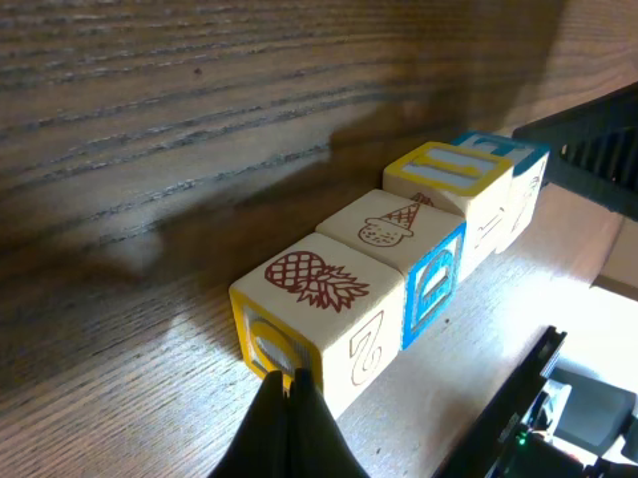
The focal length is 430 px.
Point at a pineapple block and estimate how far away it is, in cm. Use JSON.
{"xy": [319, 299], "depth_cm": 9.7}
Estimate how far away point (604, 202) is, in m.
0.17
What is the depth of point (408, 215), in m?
0.12
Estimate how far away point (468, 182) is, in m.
0.12
